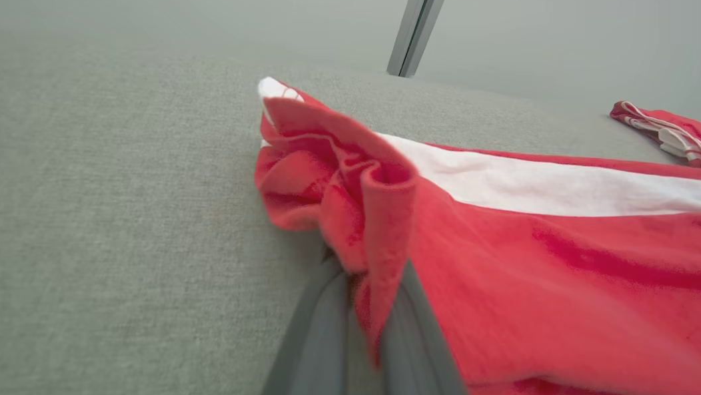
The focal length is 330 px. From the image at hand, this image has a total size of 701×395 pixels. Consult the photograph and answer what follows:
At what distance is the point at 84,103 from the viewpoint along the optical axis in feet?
0.688

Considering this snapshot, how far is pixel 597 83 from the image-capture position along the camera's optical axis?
73.0 centimetres

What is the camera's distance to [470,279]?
0.128m

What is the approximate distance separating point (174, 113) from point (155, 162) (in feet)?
0.169

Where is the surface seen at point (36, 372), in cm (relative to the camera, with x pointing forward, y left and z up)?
(10.9, 10.3, -5.7)

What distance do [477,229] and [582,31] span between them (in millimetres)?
719

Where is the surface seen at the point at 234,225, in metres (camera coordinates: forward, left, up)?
(0.162, 0.056, -0.013)

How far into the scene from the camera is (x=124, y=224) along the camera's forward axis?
0.152m

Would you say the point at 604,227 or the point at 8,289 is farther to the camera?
the point at 604,227

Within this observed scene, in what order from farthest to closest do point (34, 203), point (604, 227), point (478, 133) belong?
point (478, 133), point (604, 227), point (34, 203)

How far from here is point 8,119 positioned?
0.188 m

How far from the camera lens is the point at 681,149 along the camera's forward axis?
1.131ft

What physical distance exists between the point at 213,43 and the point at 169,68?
36.5 centimetres

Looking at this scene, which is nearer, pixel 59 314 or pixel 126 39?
pixel 59 314

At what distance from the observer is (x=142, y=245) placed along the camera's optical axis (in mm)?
146

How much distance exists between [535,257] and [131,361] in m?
0.175

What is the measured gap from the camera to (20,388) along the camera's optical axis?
10.5 cm

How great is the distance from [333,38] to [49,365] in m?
0.592

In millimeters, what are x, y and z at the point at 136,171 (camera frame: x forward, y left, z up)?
(175, 111, 13)

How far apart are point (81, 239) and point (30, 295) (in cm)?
2.7

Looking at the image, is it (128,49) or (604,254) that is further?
(128,49)

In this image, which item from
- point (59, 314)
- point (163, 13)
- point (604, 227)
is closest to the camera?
point (59, 314)

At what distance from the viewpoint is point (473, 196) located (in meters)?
0.185
